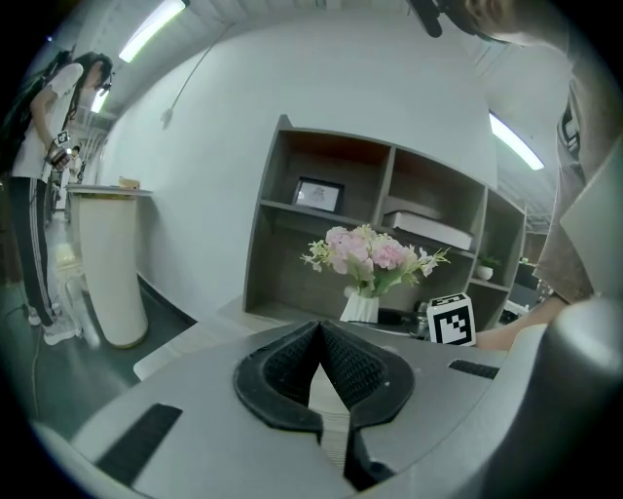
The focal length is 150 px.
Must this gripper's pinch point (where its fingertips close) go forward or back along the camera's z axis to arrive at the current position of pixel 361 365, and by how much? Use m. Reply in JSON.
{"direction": "back", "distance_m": 0.052}

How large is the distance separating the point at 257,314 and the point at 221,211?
43.6 centimetres

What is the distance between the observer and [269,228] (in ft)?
1.47

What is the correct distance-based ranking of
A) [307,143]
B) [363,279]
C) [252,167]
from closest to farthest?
[363,279], [307,143], [252,167]

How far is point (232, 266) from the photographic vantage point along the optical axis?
0.57 meters

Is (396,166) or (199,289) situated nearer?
(396,166)

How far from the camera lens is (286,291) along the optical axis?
1.699 feet

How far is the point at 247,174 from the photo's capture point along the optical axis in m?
0.51

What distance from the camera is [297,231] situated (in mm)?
486

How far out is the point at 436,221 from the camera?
0.28 metres

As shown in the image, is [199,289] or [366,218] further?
[199,289]

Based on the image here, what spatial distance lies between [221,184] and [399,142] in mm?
708

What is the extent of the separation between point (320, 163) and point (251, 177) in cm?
26.8

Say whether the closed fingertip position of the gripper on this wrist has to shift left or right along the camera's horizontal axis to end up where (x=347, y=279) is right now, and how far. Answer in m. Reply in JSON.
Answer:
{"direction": "right", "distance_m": 0.103}

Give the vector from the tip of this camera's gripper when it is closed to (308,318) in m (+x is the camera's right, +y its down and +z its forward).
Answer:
(-0.030, 0.182, 0.365)

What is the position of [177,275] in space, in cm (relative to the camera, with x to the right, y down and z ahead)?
(-78.0, 14.8, 65.5)

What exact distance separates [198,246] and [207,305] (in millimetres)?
306

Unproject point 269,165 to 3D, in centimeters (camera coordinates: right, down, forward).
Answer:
(-12.0, -22.4, 35.2)

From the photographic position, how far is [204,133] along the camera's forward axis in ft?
1.71

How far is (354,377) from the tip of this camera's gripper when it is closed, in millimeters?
53

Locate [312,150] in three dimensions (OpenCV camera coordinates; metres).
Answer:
(-0.005, -0.316, 0.419)

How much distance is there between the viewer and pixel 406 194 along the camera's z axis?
1.364 ft

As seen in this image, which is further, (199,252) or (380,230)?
(199,252)

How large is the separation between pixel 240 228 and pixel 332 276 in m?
0.39

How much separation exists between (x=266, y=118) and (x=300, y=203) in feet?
1.37

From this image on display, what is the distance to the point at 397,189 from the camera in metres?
0.42

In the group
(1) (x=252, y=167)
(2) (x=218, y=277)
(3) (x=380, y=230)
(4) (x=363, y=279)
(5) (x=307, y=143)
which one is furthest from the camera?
(2) (x=218, y=277)
